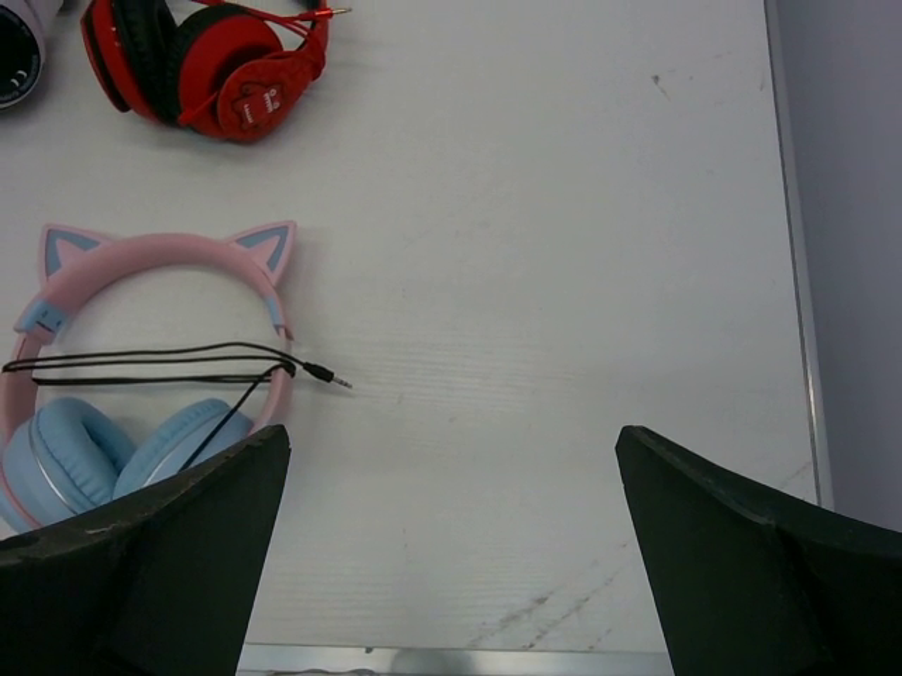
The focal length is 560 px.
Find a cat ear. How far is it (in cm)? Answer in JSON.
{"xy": [268, 245], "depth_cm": 38.7}
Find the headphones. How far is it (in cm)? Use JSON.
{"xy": [217, 73], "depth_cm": 35.0}
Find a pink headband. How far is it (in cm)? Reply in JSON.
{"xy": [82, 261], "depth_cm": 37.1}
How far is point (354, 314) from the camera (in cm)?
39.7
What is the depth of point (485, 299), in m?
0.407
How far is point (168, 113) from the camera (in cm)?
37.8
